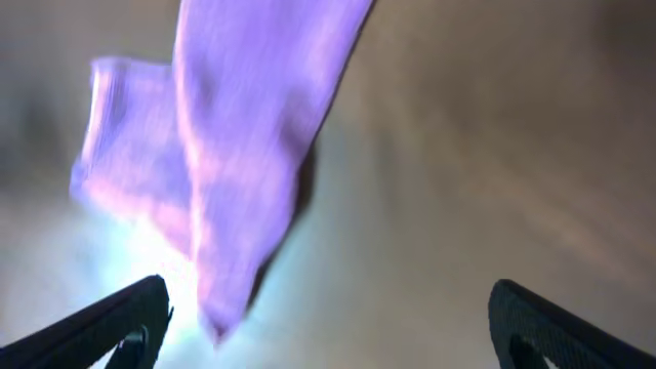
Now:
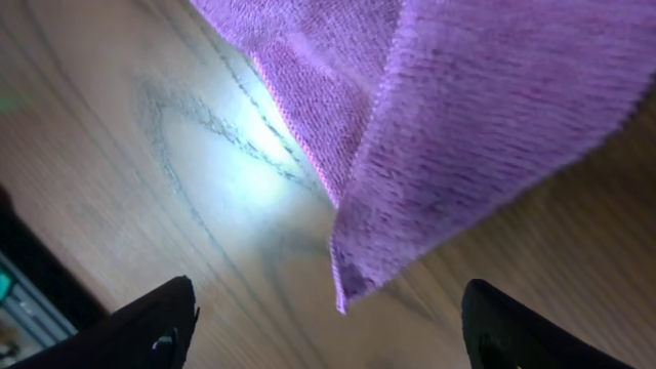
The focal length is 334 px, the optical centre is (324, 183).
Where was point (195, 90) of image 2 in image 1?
[110, 244]
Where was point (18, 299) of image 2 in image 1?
out of view
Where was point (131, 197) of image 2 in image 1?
hidden
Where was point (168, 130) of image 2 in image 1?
[98, 271]
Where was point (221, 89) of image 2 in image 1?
[125, 239]
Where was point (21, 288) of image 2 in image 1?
out of view
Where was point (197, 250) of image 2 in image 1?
hidden
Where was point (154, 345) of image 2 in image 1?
on the gripper
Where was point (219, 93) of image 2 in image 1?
[125, 242]
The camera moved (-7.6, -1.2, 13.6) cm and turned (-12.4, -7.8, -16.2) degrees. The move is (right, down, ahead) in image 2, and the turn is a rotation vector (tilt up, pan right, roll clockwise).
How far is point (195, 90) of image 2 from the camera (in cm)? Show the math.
Same point in image 1: (110, 244)
Lens distortion: small
Without the rotation = (110, 244) rotated by (12.4, 7.8, 16.2) degrees = (171, 119)
Disparity in y = 119 - 90 = 29 px
Pixels from centre = 119 - 183 = -64 px
Depth = (focal length * move down - pixels from centre * move ahead) / disparity = (334 * (-1.2) - (-64) * 13.6) / 29 = (-400.8 - (-870.4)) / 29 = 469.6 / 29 = 16.2 cm
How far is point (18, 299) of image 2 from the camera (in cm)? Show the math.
Same point in image 1: out of view, so can't triangulate
Estimated depth: about 25.1 cm
